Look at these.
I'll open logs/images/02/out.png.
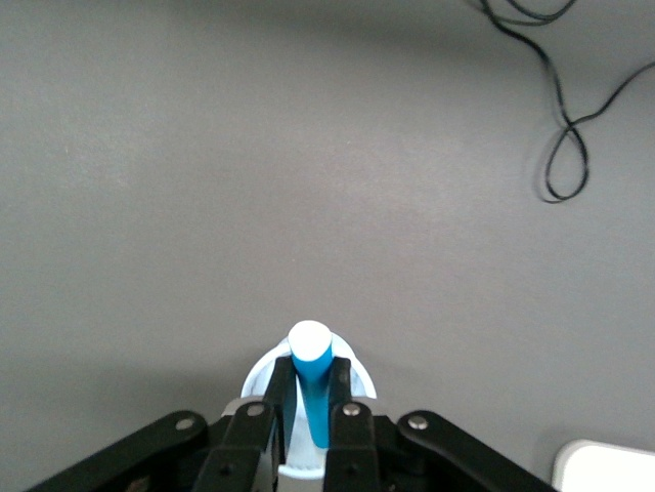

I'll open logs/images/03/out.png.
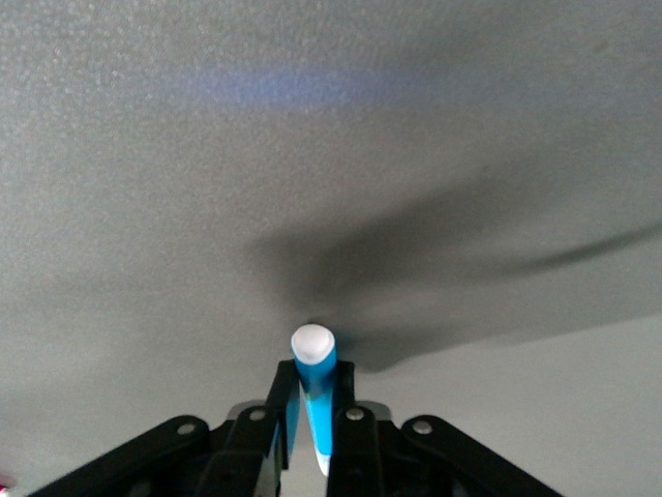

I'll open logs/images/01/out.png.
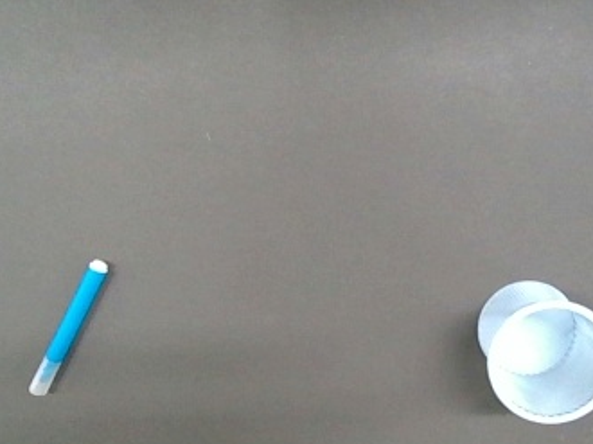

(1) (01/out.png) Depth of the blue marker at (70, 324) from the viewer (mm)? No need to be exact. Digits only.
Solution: 602
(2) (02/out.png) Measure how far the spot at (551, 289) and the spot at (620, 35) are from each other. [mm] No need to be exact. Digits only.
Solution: 267
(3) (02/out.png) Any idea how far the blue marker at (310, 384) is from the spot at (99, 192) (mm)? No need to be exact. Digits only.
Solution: 307
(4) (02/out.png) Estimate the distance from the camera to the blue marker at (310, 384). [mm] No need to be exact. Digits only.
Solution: 157
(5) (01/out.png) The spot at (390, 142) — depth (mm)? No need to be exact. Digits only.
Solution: 563
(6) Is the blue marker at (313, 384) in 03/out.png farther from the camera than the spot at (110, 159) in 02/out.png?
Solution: No
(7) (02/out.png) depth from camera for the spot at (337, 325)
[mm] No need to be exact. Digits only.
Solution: 361
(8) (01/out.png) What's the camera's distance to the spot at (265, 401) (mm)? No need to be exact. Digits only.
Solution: 598
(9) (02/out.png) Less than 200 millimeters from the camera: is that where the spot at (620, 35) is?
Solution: No
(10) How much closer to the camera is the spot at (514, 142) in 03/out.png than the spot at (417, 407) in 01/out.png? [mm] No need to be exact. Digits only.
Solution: 496
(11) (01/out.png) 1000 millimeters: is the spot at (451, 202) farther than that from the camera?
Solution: No
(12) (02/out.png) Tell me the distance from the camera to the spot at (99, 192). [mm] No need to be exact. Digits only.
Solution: 361
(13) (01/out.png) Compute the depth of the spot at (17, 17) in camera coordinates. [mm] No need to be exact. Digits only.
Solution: 586
